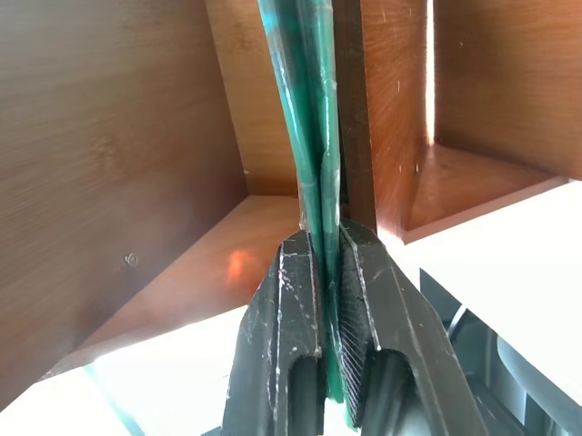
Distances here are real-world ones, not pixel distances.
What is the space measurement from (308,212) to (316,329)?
27 mm

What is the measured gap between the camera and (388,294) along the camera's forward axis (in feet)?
0.22

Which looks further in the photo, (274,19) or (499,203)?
(499,203)

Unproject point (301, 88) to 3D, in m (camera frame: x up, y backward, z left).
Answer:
(0.026, -0.071, -0.002)

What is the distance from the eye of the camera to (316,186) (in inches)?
3.05

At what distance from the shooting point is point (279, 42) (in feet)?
0.22

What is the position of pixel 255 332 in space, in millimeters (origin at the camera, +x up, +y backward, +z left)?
(-20, -64, 6)

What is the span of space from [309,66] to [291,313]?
4.8 cm

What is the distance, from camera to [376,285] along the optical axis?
6.9cm

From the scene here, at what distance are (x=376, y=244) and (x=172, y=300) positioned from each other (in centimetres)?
22.4

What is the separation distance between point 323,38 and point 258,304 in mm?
52

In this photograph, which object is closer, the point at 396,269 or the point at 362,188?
the point at 396,269

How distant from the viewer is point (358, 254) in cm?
7.5

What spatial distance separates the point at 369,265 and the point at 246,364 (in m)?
0.03

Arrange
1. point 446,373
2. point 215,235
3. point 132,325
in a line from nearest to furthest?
point 446,373 < point 132,325 < point 215,235

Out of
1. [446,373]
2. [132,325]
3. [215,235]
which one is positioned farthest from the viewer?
[215,235]

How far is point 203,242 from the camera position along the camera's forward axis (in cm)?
36.1

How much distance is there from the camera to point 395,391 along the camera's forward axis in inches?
2.44

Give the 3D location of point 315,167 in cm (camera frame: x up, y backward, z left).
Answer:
(1.1, -7.6, -0.5)

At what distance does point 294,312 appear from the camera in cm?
6.5

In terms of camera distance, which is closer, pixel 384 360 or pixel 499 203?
pixel 384 360

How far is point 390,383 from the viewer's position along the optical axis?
0.06m
